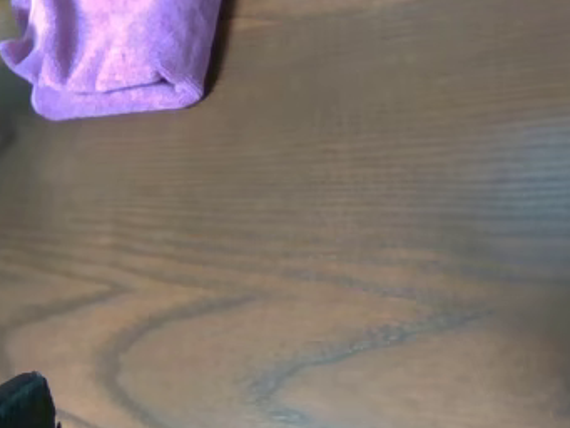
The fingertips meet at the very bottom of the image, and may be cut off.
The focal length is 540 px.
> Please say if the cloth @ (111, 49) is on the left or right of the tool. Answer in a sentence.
With the gripper as reference, the cloth @ (111, 49) sits to the left.
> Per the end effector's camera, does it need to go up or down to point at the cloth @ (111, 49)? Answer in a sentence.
In the gripper's camera frame, the direction toward the cloth @ (111, 49) is up.
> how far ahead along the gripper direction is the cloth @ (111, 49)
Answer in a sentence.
Projected onto the approach axis, the distance from the fingertips to the cloth @ (111, 49) comes to 0.277 meters.
